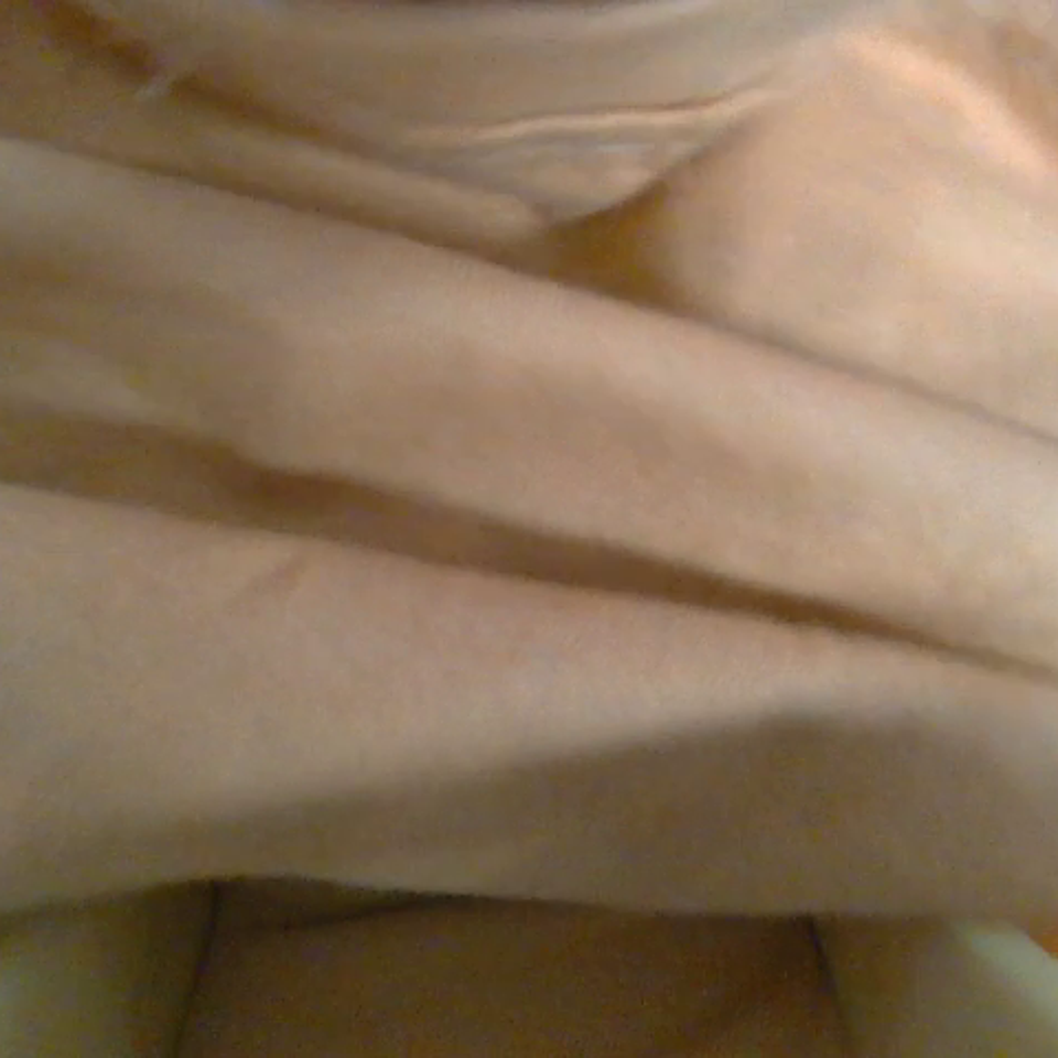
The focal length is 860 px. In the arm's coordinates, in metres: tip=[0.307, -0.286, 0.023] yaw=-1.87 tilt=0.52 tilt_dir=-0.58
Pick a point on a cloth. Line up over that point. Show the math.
Cloth: pixel (578, 452)
Spot straight below the gripper: (502, 844)
Gap right in the picture ≈ 0.006 m
Gap up in the picture ≈ 0.041 m
Picture right, in the arm's axes = (cos(yaw), sin(yaw)) = (cos(-1.87), sin(-1.87)) = (-0.295, -0.956)
Picture up, in the arm's axes = (-sin(yaw), cos(yaw)) = (0.956, -0.295)
Move = gap right × picture right + gap up × picture up = 0.006 × (-0.295, -0.956) + 0.041 × (0.956, -0.295) = (0.037, -0.018) m
Goal = tip + move = (0.307, -0.286) + (0.037, -0.018) = (0.344, -0.304) m
Length of the move = √(0.037² + (-0.018)²) = 0.041 m
Lined up before moving (within 0.02 m)? 0.041 ≥ 0.02, so no
